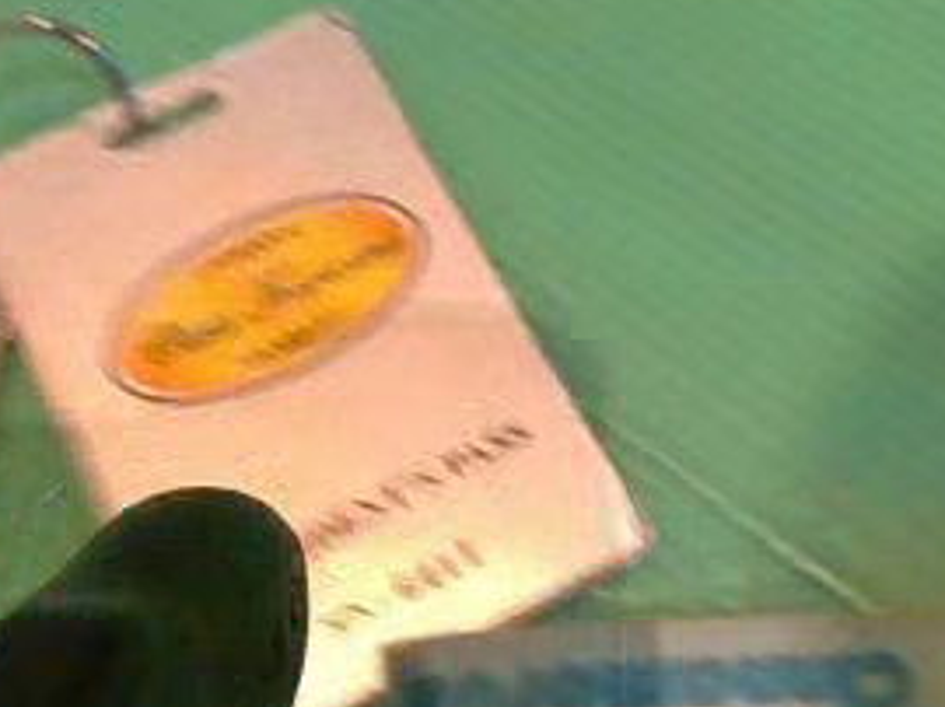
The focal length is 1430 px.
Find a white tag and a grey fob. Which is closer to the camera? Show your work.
White tag: at (299, 330), depth ≈ 16.7 cm
Grey fob: at (677, 680), depth ≈ 14.3 cm
Comparison: 14.3 < 16.7
Closer: grey fob
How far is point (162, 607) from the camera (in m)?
0.081
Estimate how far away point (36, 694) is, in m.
0.070
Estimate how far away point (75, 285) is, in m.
0.170
